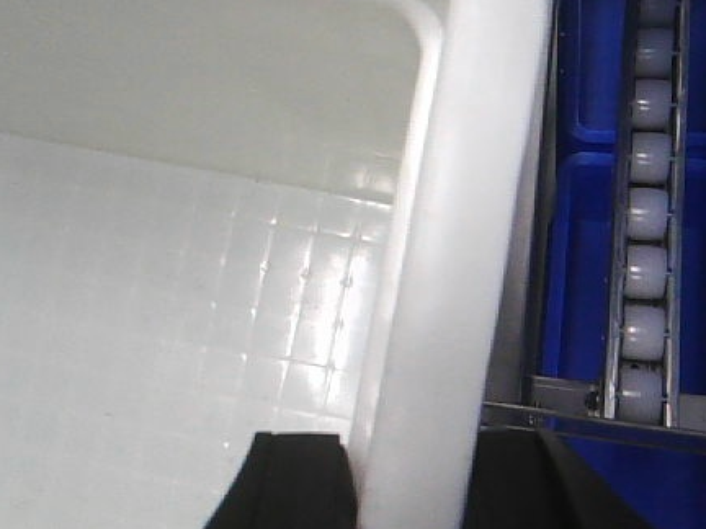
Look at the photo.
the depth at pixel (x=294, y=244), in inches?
12.4

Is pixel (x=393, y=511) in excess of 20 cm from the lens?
No.

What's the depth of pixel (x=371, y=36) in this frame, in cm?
15.4

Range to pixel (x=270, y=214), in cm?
31.7

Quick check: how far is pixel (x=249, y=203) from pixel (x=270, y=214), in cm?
1.0

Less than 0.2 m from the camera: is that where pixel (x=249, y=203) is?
No.

